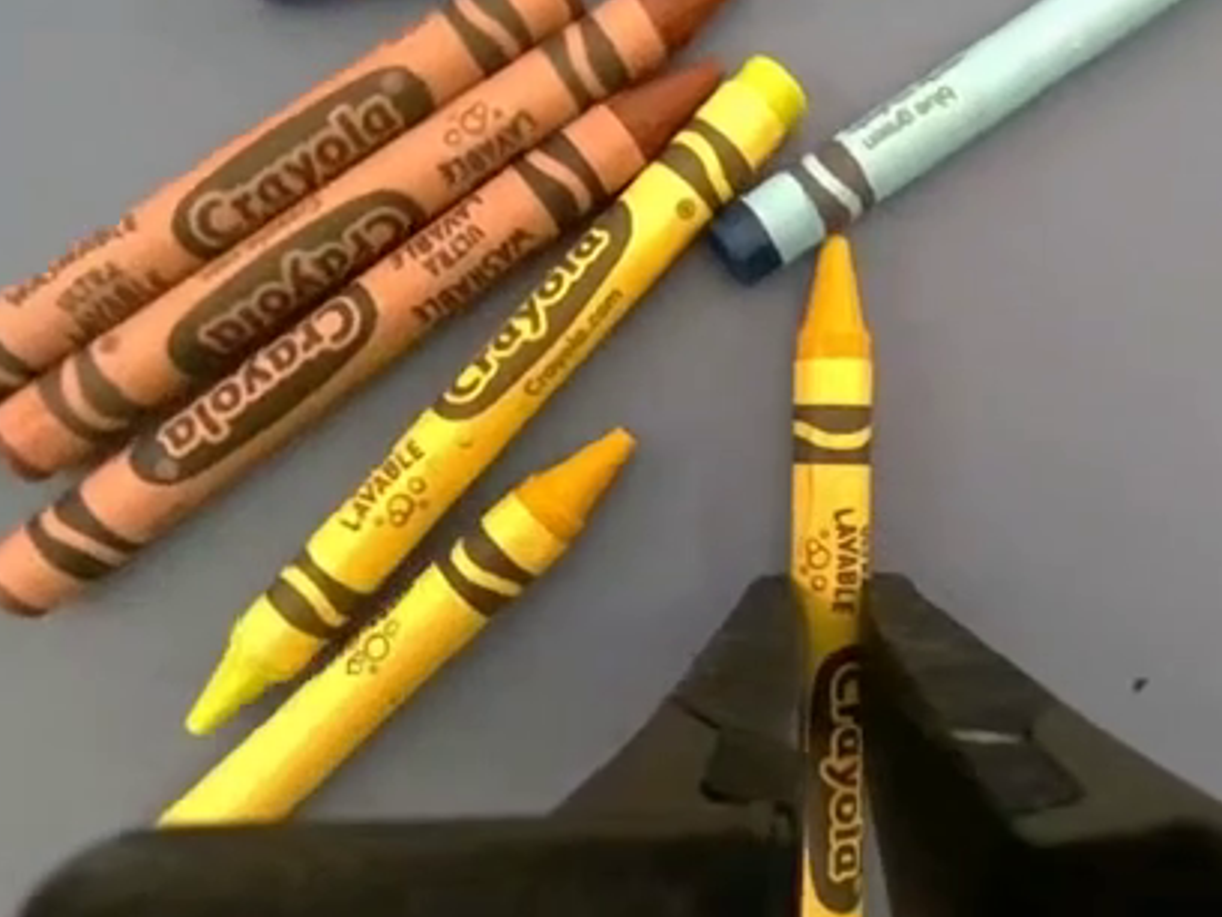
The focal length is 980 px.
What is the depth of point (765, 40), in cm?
10.8
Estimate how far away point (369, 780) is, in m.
0.107
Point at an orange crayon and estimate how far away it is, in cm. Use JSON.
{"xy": [187, 457], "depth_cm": 9.8}
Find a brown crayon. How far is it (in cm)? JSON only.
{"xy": [13, 337], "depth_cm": 9.8}
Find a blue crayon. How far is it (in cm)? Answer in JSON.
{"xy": [807, 205], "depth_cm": 10.5}
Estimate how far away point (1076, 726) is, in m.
0.071
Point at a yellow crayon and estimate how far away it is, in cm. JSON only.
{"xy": [558, 325], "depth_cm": 10.1}
